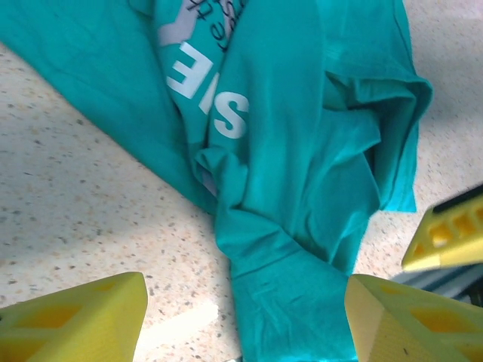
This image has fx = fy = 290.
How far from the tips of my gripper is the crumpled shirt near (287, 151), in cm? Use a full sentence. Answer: From the end effector fingertips to the crumpled shirt near (287, 151) it is 13.3 centimetres.
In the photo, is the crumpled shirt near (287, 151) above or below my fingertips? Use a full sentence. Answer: In the photo, the crumpled shirt near (287, 151) is above the fingertips.
